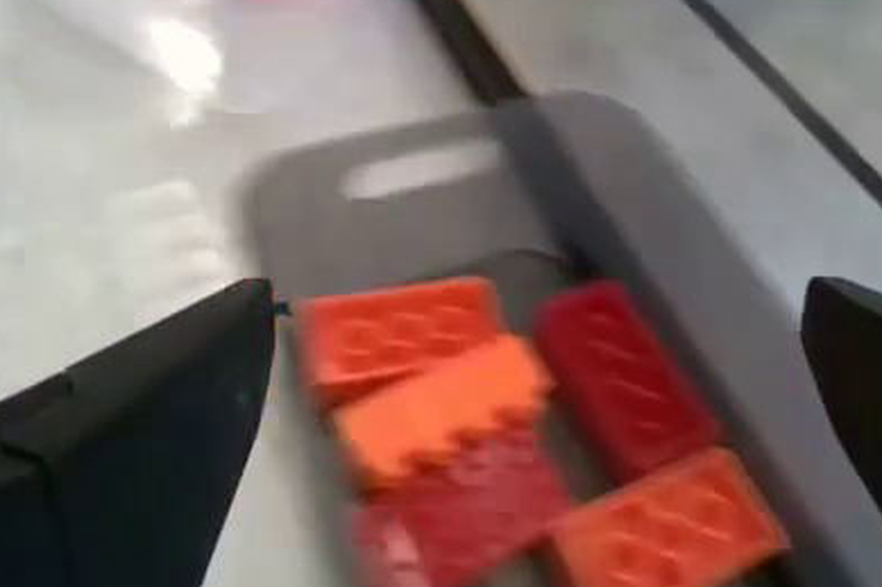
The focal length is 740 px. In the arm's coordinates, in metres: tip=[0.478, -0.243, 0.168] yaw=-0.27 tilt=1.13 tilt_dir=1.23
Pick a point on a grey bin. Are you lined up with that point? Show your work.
Grey bin: at (645, 241)
Where the gripper would land if it went straight down: (431, 574)
Offset right in the picture: about 0.070 m
Offset up in the picture: about 0.107 m
Picture right, in the arm's axes = (cos(yaw), sin(yaw)) = (cos(-0.27), sin(-0.27)) = (0.964, -0.267)
Picture up, in the arm's axes = (-sin(yaw), cos(yaw)) = (0.267, 0.964)
Move = offset right * picture right + offset up * picture up = 0.070 * (0.964, -0.267) + 0.107 * (0.267, 0.964) = (0.096, 0.084) m
Target = tip + move = (0.478, -0.243) + (0.096, 0.084) = (0.574, -0.159) m
Distance to move = sqrt(0.096^2 + 0.084^2) = 0.128 m
Lined up (within 0.02 m)? 0.128 >= 0.02, so no
